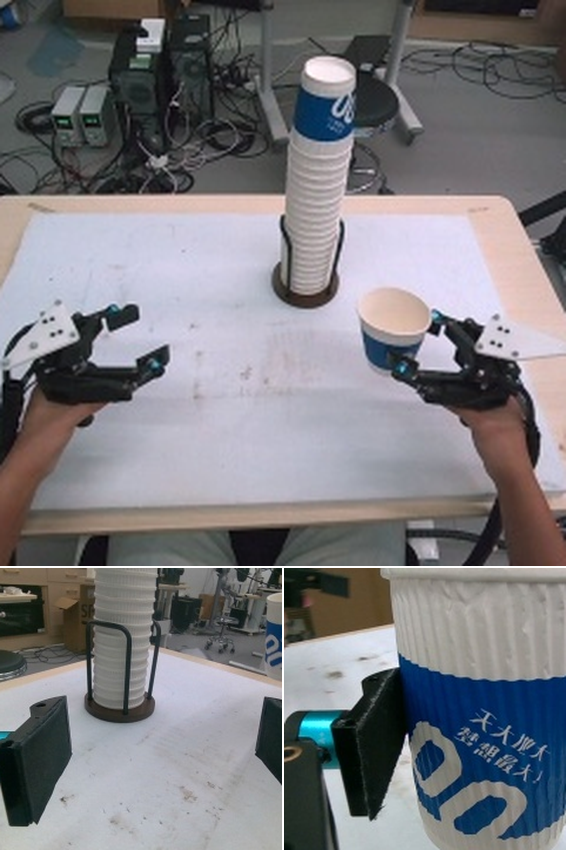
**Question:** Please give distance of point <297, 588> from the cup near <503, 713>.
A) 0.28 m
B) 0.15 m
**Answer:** A

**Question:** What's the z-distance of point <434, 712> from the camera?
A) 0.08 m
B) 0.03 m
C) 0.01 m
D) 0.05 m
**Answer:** A

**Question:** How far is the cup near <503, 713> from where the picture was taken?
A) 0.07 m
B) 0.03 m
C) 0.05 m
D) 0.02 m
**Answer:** A

